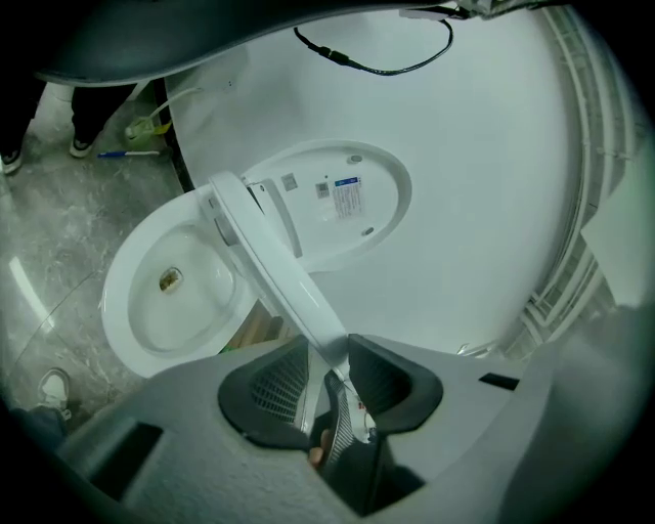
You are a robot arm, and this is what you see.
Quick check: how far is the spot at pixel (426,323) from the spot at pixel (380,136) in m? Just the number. 1.171
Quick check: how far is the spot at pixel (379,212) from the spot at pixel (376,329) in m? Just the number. 0.814
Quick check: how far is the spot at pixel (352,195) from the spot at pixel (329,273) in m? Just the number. 0.395
